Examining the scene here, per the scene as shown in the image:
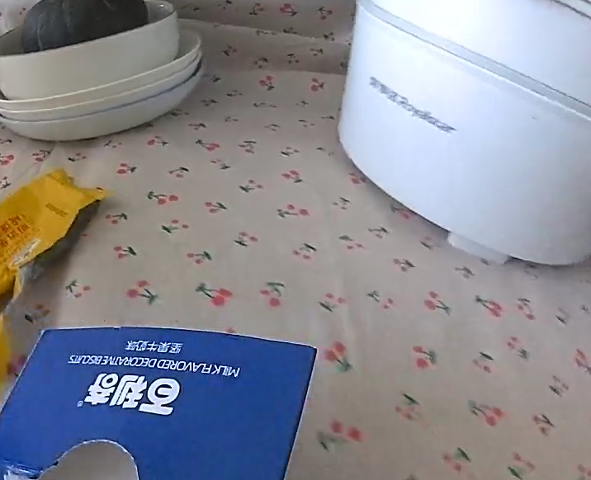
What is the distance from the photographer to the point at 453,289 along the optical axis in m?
0.280

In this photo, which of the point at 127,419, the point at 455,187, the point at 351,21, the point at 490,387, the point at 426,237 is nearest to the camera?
the point at 127,419

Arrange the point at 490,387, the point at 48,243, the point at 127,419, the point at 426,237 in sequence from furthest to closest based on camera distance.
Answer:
the point at 426,237
the point at 48,243
the point at 490,387
the point at 127,419

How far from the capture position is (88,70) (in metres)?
0.315

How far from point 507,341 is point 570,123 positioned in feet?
0.404

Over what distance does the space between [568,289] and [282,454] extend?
273 millimetres

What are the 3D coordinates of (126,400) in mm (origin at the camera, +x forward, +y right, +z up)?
(119, -43, -40)

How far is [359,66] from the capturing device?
31.8cm

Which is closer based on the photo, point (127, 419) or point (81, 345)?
point (127, 419)

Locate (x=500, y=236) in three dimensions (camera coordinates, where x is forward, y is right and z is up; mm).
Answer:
(292, 124, 8)

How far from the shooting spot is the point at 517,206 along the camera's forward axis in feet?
0.913

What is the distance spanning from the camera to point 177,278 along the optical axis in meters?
0.249

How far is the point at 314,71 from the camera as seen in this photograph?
493 mm

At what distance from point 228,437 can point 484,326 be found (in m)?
0.193

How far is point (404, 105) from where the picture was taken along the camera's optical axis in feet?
0.939

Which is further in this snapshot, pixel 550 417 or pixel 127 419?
pixel 550 417

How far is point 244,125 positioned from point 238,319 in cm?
20.2

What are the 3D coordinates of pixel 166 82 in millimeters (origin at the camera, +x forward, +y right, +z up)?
(345, -86, 116)

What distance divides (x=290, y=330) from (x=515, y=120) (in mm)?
163

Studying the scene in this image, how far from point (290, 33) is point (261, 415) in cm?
44.5

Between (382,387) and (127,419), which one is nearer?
(127,419)

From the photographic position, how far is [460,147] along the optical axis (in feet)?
0.895

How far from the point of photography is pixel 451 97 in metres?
0.263
